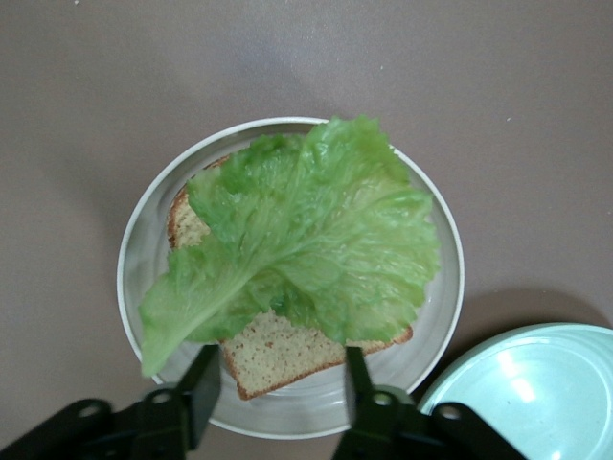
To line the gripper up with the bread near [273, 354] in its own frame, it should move 10 mm left and 22 mm down.
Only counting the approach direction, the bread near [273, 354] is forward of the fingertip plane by 60 mm.
